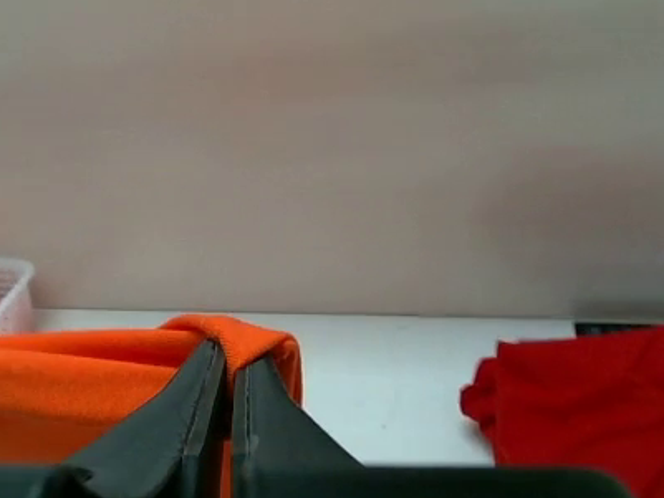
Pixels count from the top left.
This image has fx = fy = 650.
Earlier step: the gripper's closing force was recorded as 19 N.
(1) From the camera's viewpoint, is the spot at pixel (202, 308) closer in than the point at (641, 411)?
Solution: no
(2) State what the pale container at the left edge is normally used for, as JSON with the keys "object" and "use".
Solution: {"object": "basket", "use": "holding or storing items"}
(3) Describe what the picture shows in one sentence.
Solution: A dark gripper holds a piece of orange fabric above a white surface, with a folded red cloth on the right and part of a pale basket at the left edge.
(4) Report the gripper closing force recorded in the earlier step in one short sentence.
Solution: The recorded closing force was 19 N.
